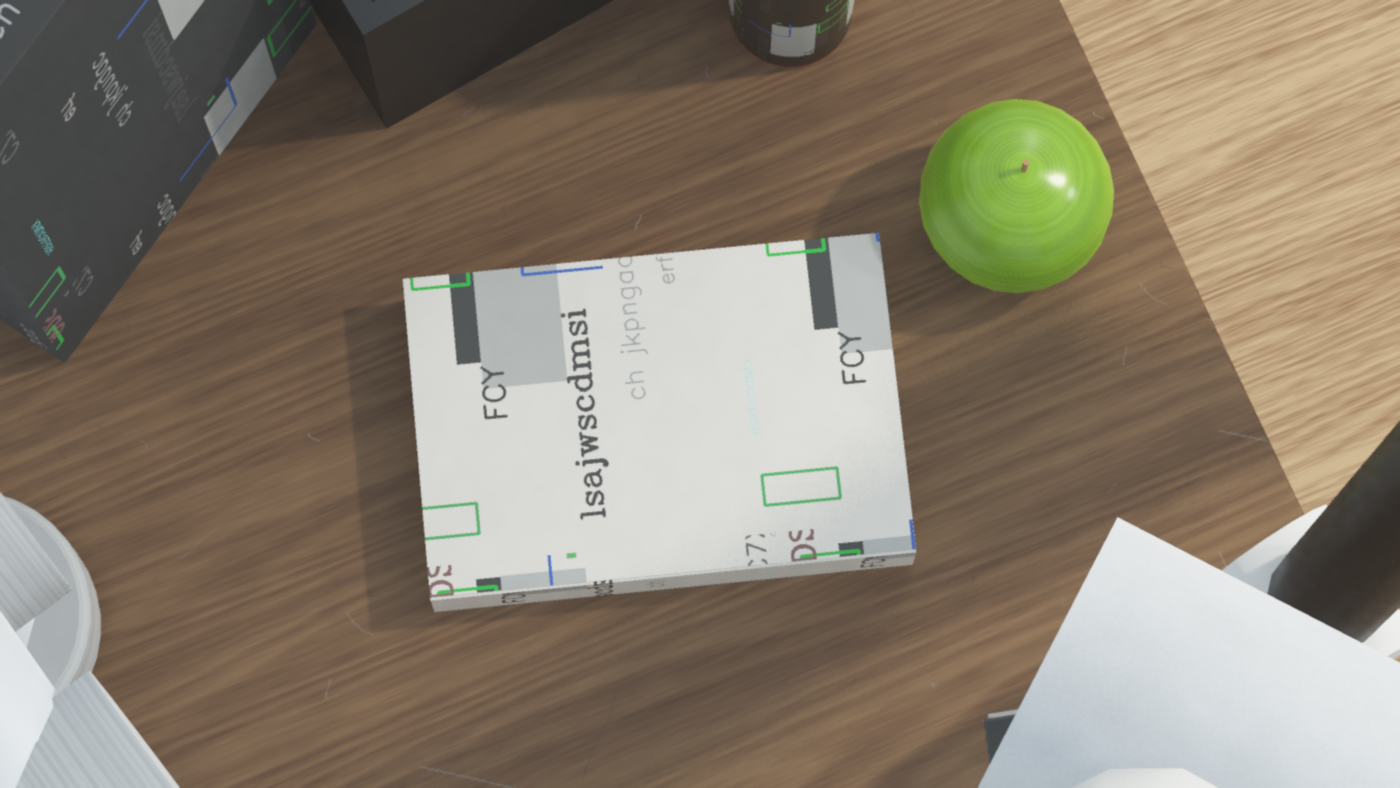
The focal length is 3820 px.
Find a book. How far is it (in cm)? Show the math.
Position in the image: (657, 422)
Endpoints: (417, 445), (897, 398)
Span in the image = sqrt((897 - 417)^2 + (445 - 398)^2) = 482 px
Real span ≈ 19.8 cm
Depth = focal length * real span / span in the image = 3820 * 19.8 / 482 = 156.9 cm
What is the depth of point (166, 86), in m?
1.50
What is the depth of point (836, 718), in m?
1.56
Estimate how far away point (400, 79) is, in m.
1.58
